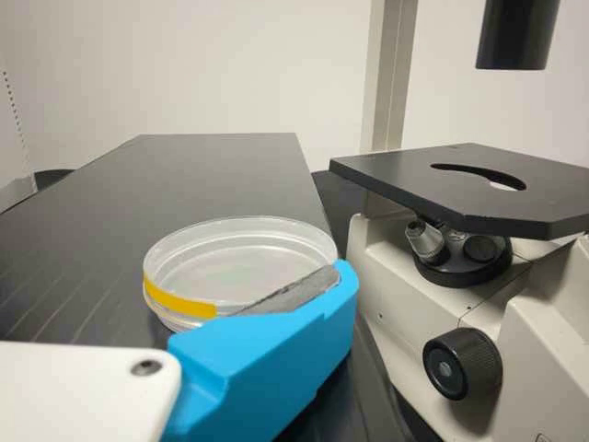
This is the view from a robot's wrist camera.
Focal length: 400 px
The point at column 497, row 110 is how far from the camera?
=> 102.2 centimetres
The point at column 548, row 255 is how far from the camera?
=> 26.4 centimetres
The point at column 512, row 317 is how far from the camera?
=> 26.0 centimetres
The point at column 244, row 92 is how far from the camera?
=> 101.8 centimetres
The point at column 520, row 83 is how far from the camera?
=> 99.6 centimetres
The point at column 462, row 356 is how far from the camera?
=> 26.5 centimetres
